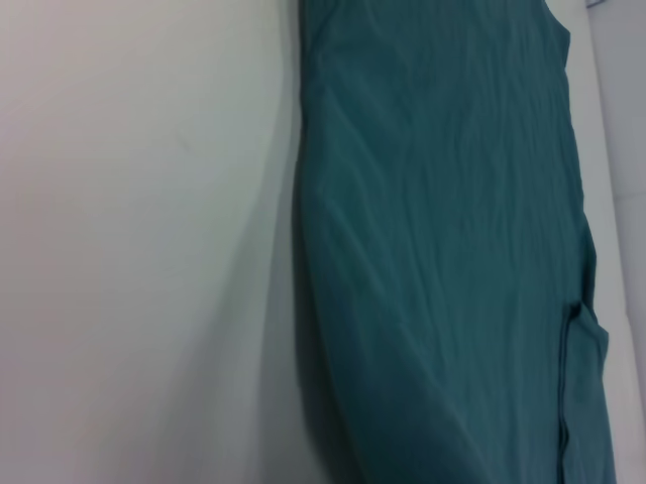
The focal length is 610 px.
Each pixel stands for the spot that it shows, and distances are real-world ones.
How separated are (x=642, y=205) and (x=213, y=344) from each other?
88.2cm

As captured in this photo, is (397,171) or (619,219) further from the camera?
(619,219)

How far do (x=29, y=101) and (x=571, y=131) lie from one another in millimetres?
654

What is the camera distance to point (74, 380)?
0.137 meters

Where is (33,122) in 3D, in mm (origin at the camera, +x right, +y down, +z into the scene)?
(-64, -28, 141)

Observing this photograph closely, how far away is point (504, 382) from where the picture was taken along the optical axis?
1.193 feet

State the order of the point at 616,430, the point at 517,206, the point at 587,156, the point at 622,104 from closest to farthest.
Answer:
the point at 517,206, the point at 616,430, the point at 587,156, the point at 622,104

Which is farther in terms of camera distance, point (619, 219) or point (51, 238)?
point (619, 219)

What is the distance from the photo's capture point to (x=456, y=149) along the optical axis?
37.2 cm

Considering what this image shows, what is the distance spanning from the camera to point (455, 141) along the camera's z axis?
0.373 meters

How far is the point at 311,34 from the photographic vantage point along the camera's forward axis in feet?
0.822

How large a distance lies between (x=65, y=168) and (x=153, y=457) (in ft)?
0.238

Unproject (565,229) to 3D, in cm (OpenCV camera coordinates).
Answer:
(23.5, -1.5, 58.3)

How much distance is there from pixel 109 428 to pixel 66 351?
0.069ft

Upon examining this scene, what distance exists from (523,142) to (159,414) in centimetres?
43.5

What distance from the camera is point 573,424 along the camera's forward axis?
46.6 cm

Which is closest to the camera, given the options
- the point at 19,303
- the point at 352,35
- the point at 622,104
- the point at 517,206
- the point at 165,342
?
the point at 19,303

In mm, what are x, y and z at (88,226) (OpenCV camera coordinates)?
(-54, -5, 148)

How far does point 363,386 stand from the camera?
21.2cm

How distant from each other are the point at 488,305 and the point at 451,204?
0.217ft

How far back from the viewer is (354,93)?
26.6 cm

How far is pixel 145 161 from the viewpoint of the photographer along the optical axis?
0.547 feet

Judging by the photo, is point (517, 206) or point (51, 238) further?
point (517, 206)
